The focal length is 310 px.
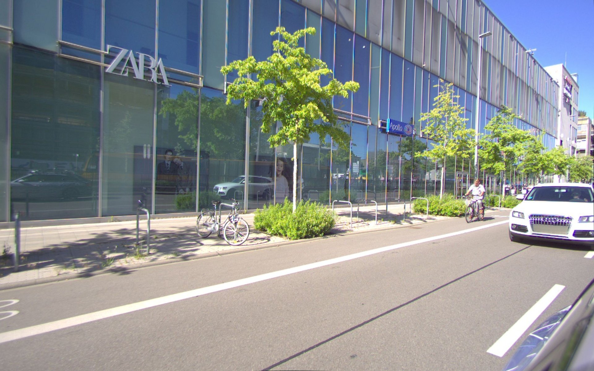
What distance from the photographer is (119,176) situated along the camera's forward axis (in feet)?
34.4

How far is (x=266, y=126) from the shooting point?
1053 centimetres

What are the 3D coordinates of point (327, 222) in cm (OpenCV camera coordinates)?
(99, 111, 881)

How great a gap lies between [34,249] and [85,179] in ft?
10.4

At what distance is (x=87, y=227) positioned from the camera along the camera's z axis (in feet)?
27.4

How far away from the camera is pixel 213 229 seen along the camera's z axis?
7714 millimetres

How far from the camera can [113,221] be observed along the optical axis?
30.3 feet

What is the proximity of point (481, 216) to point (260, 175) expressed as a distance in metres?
14.1

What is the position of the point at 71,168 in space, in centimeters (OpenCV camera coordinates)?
(-625, -36, 867)

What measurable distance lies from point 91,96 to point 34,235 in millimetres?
4037

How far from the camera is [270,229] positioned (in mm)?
8816

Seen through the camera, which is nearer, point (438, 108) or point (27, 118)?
point (27, 118)

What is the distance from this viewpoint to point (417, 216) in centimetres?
1383

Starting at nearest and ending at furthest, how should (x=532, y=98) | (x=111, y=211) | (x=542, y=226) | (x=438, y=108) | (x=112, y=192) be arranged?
(x=542, y=226) < (x=111, y=211) < (x=112, y=192) < (x=438, y=108) < (x=532, y=98)

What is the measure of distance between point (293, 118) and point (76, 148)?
6.28m

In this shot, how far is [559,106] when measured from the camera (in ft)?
161

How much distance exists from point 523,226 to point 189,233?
8.69 metres

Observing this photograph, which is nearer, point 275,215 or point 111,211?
point 275,215

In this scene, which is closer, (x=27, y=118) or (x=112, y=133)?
(x=27, y=118)

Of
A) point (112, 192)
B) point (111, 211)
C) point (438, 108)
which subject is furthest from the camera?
point (438, 108)

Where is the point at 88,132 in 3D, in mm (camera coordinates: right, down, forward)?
(-5958, -1380, 8948)

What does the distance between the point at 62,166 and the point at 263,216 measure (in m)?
5.74

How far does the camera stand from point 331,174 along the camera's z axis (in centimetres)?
1556
